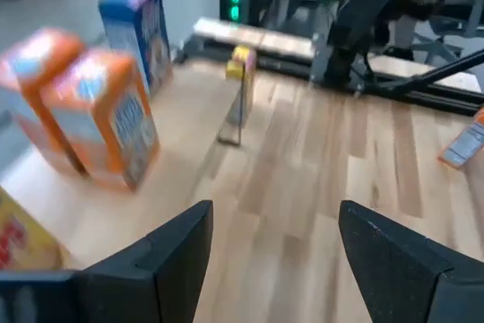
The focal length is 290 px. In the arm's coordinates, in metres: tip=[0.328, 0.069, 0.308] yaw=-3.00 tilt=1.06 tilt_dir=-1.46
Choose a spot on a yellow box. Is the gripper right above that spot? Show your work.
Yellow box: pixel (10, 245)
Where the gripper would land: below the image
Offset right in the image ≈ -0.168 m
Offset up in the image ≈ 0.026 m
Image right, in the arm's axes = (cos(yaw), sin(yaw)) = (cos(-3.00), sin(-3.00)) = (-0.990, -0.141)
Image up, in the arm's axes = (-sin(yaw), cos(yaw)) = (0.141, -0.990)
Move = offset right · image right + offset up · image up = -0.168 · (-0.990, -0.141) + 0.026 · (0.141, -0.990) = (0.170, -0.002) m
Target = tip + move = (0.328, 0.069) + (0.170, -0.002) = (0.498, 0.067) m
Length of the move = √(0.170² + (-0.002)²) = 0.170 m
Lined up (within 0.02 m)? 0.170 ≥ 0.02, so no
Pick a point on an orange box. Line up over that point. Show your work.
Orange box: pixel (95, 99)
Where the gripper would land: below the image
Offset right in the image ≈ -0.126 m
Offset up in the image ≈ 0.119 m
Image right, in the arm's axes = (cos(yaw), sin(yaw)) = (cos(-3.00), sin(-3.00)) = (-0.990, -0.141)
Image up, in the arm's axes = (-sin(yaw), cos(yaw)) = (0.141, -0.990)
Move = offset right · image right + offset up · image up = -0.126 · (-0.990, -0.141) + 0.119 · (0.141, -0.990) = (0.142, -0.100) m
Target = tip + move = (0.328, 0.069) + (0.142, -0.100) = (0.470, -0.031) m
Length of the move = √(0.142² + (-0.100)²) = 0.174 m
Already lined up (within 0.02 m)? 0.174 ≥ 0.02, so no
